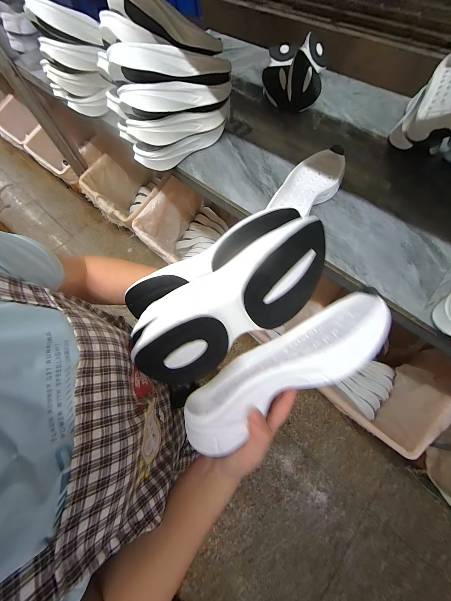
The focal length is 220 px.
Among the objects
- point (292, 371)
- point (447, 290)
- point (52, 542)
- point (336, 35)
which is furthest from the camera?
point (336, 35)

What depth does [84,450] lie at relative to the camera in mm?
177

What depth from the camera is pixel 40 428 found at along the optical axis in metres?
0.18

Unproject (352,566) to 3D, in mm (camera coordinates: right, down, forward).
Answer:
(520, 1090, 905)

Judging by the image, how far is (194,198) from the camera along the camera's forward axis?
4.201 ft

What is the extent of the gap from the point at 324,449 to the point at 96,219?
7.189 feet

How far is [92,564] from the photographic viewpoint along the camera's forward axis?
0.17 meters

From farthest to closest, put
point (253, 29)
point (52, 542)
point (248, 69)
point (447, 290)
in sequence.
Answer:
point (253, 29) > point (248, 69) > point (447, 290) > point (52, 542)

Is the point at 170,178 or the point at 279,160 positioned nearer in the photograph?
the point at 279,160

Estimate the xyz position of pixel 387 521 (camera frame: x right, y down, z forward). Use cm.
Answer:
(70.1, 95.9, 95.8)

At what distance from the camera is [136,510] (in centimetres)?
22.1

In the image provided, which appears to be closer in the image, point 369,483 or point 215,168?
point 215,168

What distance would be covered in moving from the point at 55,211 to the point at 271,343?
2254 millimetres

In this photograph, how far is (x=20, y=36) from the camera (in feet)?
2.75

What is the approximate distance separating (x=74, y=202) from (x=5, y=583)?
2.27 metres

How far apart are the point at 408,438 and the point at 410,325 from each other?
578 millimetres

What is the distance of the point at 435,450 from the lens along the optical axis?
2.490ft

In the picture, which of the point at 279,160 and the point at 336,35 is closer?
the point at 279,160

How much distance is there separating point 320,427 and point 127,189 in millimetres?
1791

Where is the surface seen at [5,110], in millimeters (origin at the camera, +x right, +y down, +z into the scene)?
(-1648, -1421, 1658)

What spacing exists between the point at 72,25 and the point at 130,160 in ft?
3.07

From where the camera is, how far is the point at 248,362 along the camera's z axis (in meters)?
0.31

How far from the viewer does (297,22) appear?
1.21 metres
